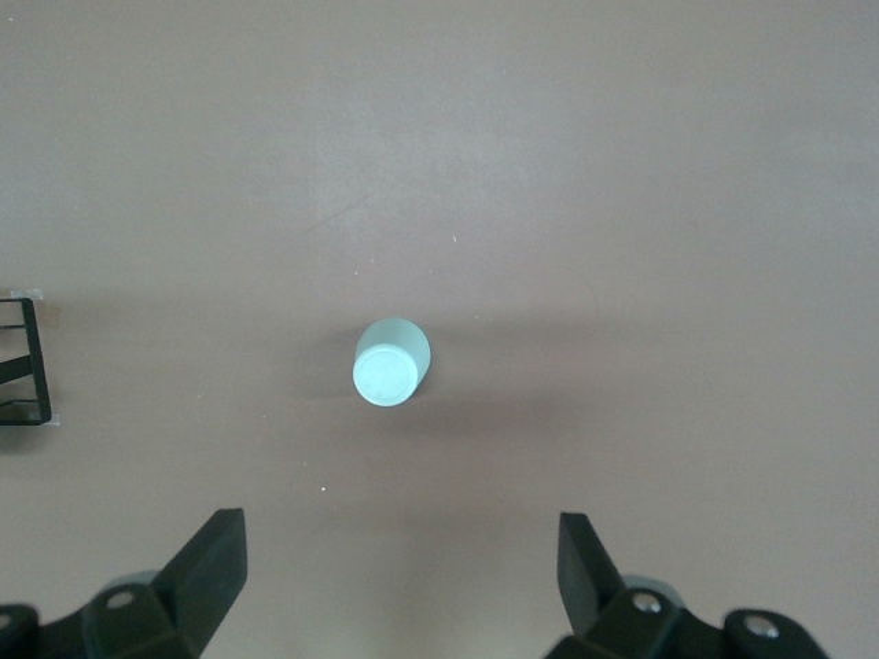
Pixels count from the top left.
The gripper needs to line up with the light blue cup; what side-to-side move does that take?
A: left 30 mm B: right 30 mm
A
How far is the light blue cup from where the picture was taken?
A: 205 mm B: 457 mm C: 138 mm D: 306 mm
B
